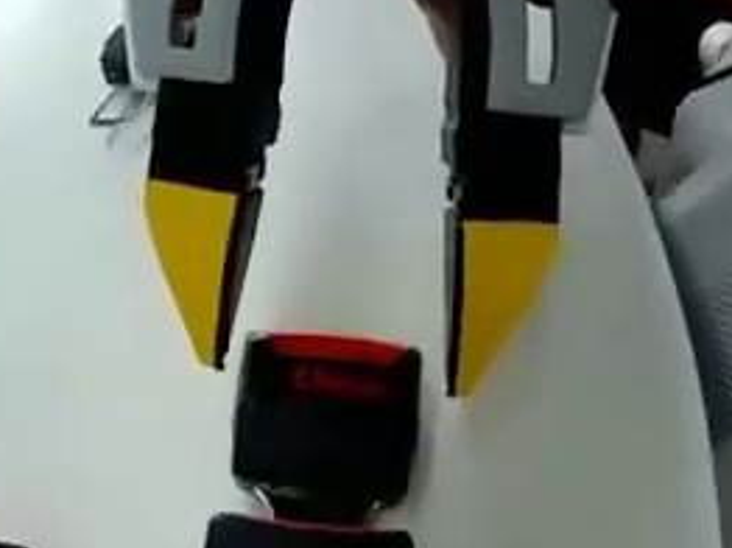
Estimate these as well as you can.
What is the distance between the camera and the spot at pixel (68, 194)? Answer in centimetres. Close to 21.7 cm.
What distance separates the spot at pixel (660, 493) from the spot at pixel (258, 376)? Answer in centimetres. Best guess: 13.6 cm.
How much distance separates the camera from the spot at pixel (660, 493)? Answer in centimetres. Its depth is about 17.0 cm.
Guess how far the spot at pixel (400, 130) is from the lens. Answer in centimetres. 25.1 cm, roughly.
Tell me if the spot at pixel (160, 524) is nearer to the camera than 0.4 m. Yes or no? Yes
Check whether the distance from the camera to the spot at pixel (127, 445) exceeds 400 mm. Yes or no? No
